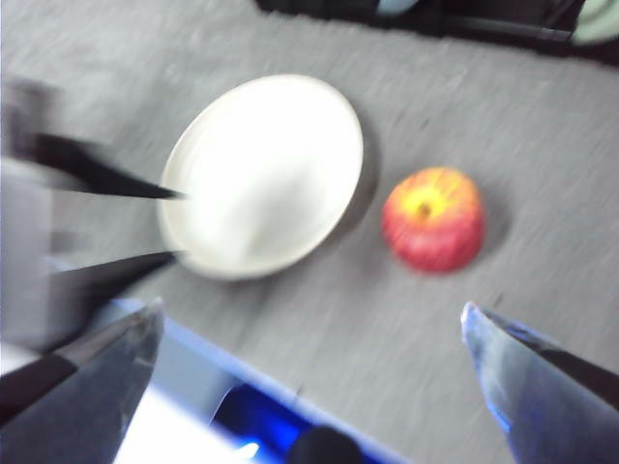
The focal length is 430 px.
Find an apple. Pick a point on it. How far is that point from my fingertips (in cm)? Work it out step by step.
Where the fingertips would meet: pixel (316, 314), depth ≈ 13.4 cm
Apple: pixel (432, 224), depth ≈ 28.9 cm
Ahead = object depth - fingertip depth = 28.9 - 13.4 = 15.5 cm
Right of the fingertips ≈ 7.7 cm
Down from the fingertips ≈ -3.0 cm
Total distance = √(ahead² + right² + down²) = √(15.5² + 7.7² + (-3.0)²) = 17.6 cm
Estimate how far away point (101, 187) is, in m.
0.28
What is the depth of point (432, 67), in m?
0.41
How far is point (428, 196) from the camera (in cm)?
29.8
